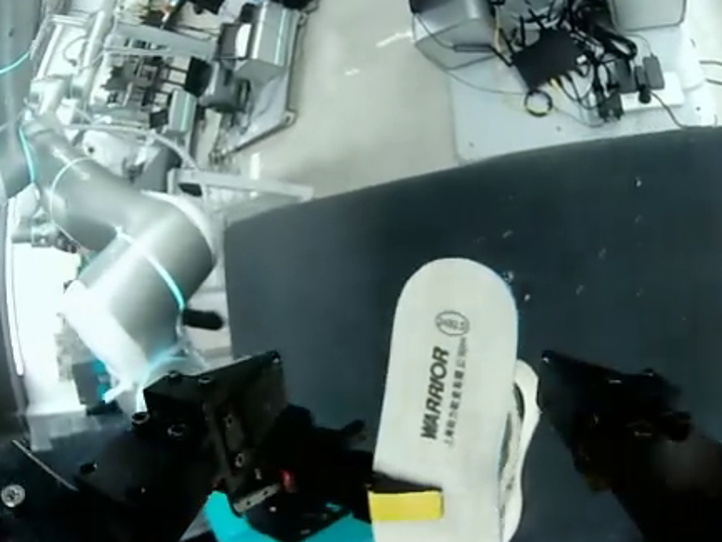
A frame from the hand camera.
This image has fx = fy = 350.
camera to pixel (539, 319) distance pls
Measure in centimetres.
approximately 27.5 cm
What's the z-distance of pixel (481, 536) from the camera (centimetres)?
approximately 14.8 cm
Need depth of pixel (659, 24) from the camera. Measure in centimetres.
approximately 48.7 cm
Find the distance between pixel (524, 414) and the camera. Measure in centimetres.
approximately 25.3 cm
